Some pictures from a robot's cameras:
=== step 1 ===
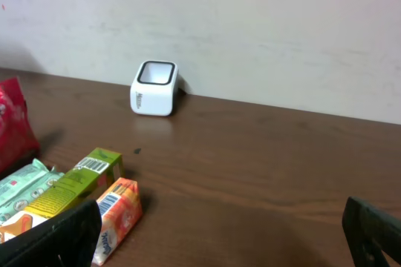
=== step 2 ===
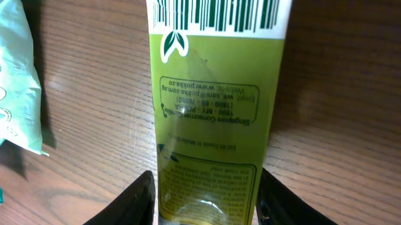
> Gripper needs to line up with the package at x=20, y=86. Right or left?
left
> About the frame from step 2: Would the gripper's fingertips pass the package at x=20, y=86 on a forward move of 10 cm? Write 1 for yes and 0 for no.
1
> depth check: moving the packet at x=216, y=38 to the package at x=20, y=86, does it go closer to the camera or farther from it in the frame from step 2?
farther
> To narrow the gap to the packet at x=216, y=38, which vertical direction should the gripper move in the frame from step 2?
up
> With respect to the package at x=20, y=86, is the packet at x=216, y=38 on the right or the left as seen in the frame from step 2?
right
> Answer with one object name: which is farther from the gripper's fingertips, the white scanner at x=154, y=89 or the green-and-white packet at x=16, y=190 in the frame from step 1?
white scanner
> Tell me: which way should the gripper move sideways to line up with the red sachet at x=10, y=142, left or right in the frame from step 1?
left
